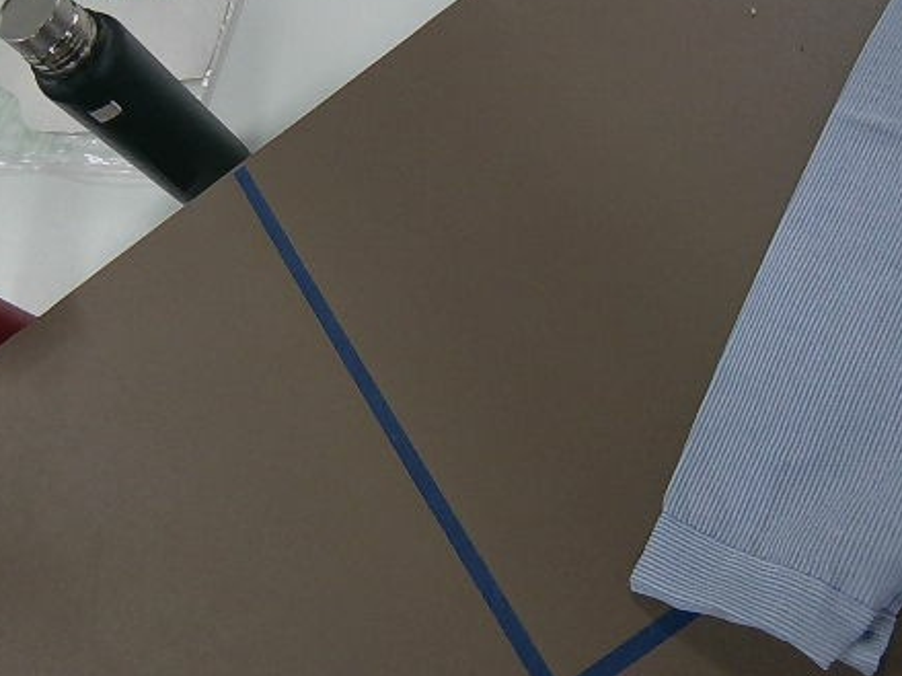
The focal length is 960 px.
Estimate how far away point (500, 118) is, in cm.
60.7
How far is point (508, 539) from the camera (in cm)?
50.5
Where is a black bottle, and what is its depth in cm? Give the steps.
Location: (97, 70)
Endpoints: (82, 122), (150, 53)
Span in pixels = √((150 - 82)² + (122 - 53)²) = 97 px
Real span ≈ 6.6 cm
Distance = focal length × real span / span in pixels = 960 × 6.6 / 97 = 65.3 cm
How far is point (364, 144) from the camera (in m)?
0.634
